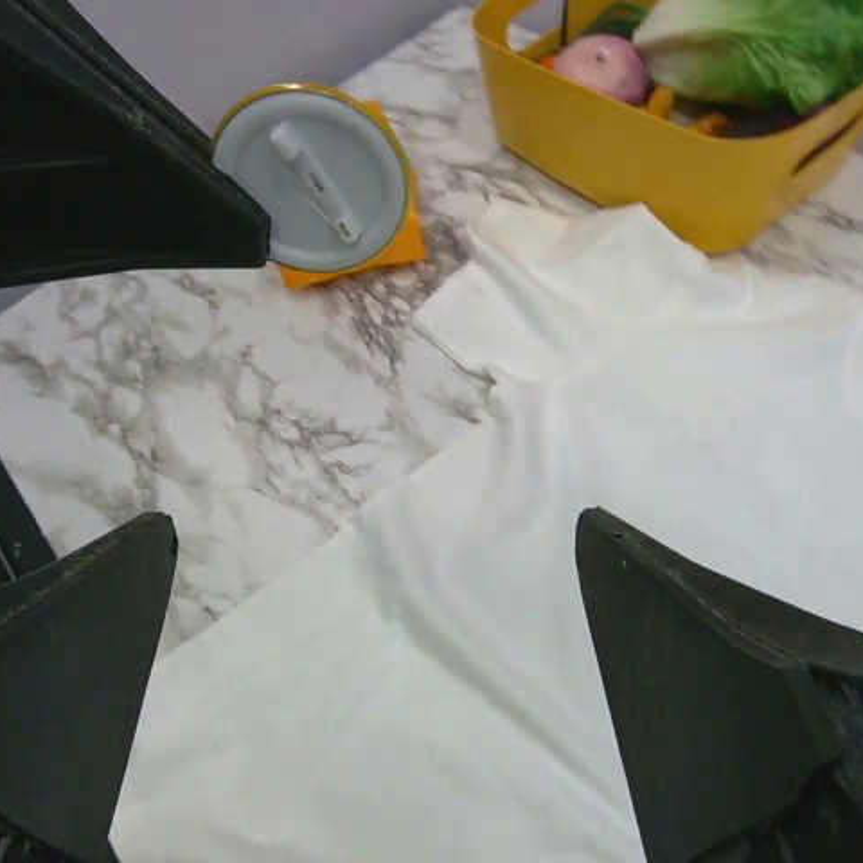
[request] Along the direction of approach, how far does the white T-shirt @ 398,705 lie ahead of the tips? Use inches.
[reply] 2.6 in
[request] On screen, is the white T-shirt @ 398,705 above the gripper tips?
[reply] no
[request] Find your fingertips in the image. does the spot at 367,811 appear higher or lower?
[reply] lower
